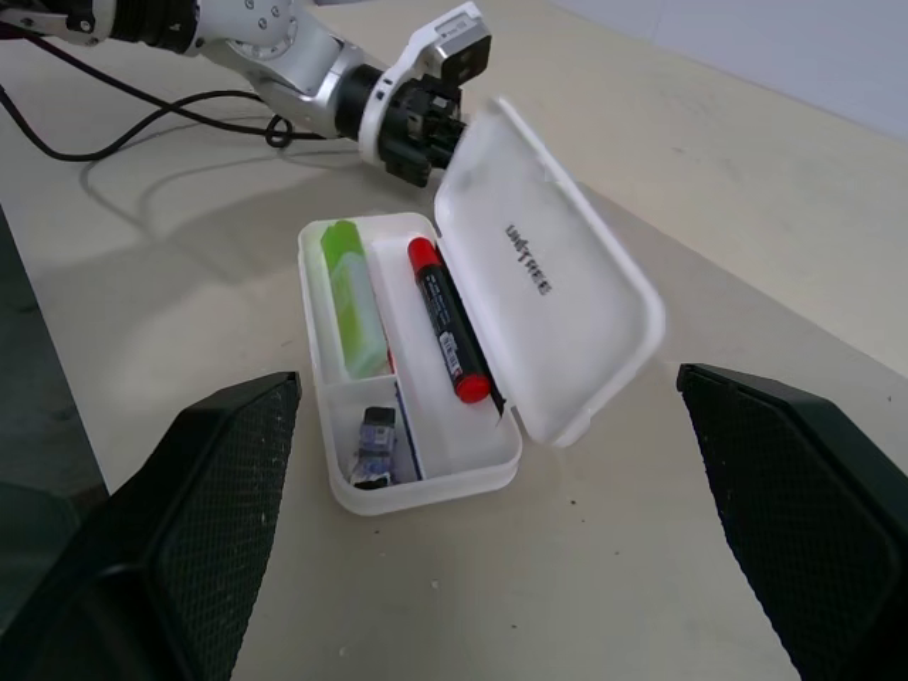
the red marker width (real) = 1.9 centimeters
depth of the red marker = 29.4 centimeters
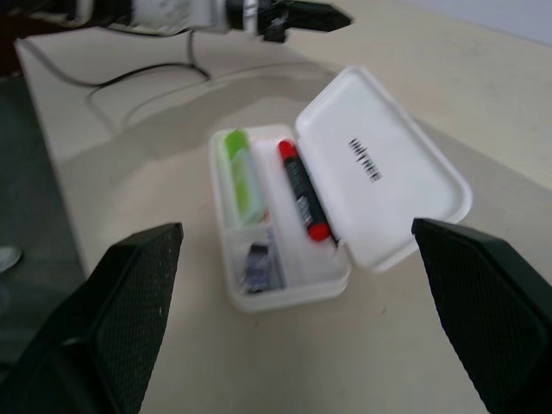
depth of the red marker at pixel (303, 189) = 27.6 centimeters
